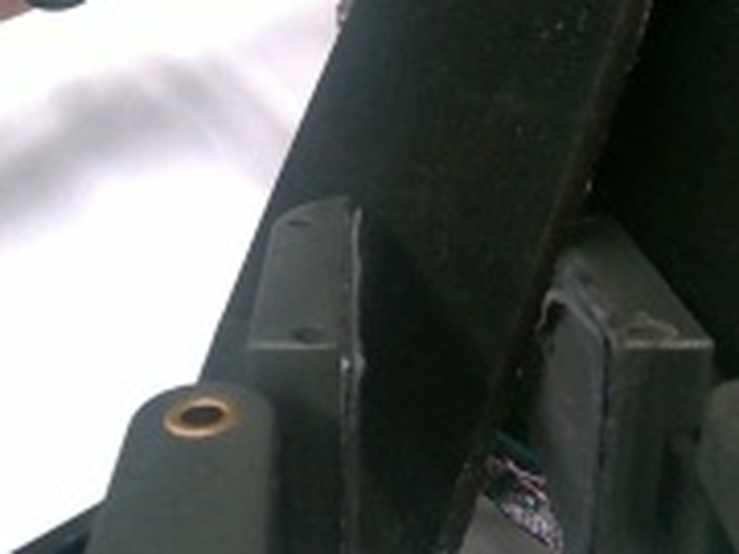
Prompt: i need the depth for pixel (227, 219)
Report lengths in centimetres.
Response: ~22.1 centimetres

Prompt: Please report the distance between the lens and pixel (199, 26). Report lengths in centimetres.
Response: ~29.2 centimetres

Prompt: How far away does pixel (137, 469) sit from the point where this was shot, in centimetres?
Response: ~6.1 centimetres

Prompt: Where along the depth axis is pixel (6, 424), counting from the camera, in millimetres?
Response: ~205 millimetres

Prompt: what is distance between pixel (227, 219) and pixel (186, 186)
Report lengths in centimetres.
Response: ~2.3 centimetres

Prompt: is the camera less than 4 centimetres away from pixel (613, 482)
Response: nope

